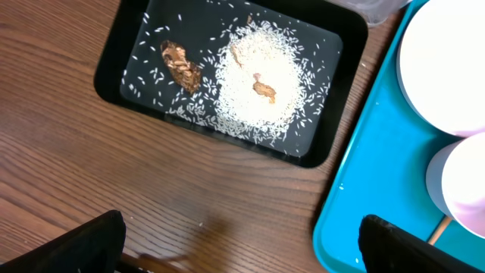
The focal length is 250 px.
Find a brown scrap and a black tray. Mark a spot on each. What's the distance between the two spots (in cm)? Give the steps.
Brown scrap: at (186, 72), depth ≈ 27.5 cm
Black tray: at (315, 12), depth ≈ 28.7 cm
Gap in the image plane ≈ 16.6 cm
Depth gap = 28.7 − 27.5 = 1.2 cm
Straight-line distance = √(gap in the image plane² + depth gap²) = √(16.6² + 1.2²) = 16.6 cm
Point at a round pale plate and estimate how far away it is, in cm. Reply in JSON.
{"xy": [442, 50], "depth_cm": 31.6}
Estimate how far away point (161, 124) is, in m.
0.303
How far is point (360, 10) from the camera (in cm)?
30.2
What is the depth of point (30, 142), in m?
0.295
